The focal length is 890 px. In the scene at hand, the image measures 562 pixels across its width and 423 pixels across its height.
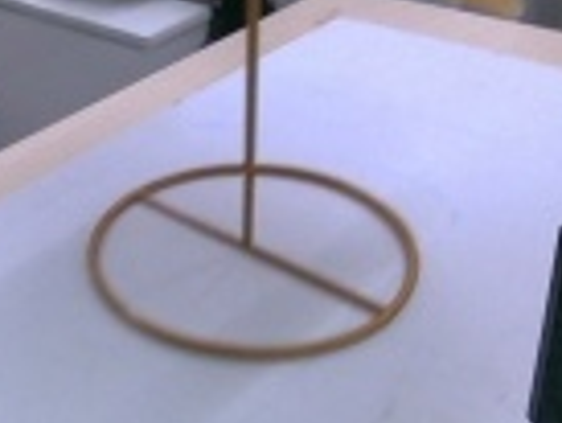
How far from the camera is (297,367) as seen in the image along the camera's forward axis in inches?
14.94

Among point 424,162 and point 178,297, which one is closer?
point 178,297

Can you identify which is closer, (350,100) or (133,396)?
(133,396)

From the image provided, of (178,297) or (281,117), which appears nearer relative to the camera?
(178,297)

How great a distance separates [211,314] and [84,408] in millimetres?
79

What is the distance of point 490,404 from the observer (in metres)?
0.370

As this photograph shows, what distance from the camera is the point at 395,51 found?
66.6cm

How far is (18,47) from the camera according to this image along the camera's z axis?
2266mm

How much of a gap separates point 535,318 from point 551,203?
100 millimetres

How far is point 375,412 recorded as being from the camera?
0.362 m

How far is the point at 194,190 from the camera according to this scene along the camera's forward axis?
493 millimetres

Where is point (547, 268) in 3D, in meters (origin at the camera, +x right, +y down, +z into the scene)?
(0.121, 0.027, 0.450)

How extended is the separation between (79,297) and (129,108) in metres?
0.240

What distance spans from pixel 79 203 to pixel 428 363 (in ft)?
0.664

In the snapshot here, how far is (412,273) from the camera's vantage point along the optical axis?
43.4 centimetres

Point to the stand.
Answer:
[248, 252]

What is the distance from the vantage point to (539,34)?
0.717 meters

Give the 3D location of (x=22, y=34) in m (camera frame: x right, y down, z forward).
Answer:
(-0.697, -0.480, 2.338)
